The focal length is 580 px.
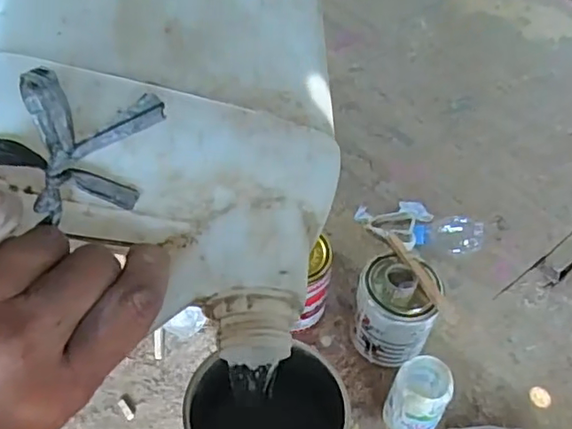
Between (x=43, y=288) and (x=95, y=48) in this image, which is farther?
(x=95, y=48)

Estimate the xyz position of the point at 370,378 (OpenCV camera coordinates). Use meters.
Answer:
(0.117, 0.229, 0.811)

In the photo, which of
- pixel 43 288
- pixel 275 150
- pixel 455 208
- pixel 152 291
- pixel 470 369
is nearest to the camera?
pixel 43 288

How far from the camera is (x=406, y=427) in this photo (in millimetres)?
703

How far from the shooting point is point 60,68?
0.231 metres

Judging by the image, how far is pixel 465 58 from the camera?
1.327 m

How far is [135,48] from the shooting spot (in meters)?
0.256

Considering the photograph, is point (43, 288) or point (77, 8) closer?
point (43, 288)

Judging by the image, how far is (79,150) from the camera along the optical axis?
8.61 inches

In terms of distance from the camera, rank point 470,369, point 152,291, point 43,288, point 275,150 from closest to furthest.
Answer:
point 43,288 < point 152,291 < point 275,150 < point 470,369

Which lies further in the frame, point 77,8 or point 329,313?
point 329,313

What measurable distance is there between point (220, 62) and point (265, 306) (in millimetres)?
118

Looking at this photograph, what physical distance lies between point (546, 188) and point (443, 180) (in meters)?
0.181

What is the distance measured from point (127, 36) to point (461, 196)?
2.848 feet

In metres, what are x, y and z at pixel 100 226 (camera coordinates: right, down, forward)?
(-0.083, 0.005, 0.259)

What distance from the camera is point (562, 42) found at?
134.9cm

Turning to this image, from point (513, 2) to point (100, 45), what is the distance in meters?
1.485

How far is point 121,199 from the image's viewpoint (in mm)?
243

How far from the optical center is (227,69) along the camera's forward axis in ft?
0.906

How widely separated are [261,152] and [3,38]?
11.7 cm

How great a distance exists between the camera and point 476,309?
0.886m

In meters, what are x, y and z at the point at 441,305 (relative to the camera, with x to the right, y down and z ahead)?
(0.195, 0.114, 0.734)

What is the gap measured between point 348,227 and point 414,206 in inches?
5.05
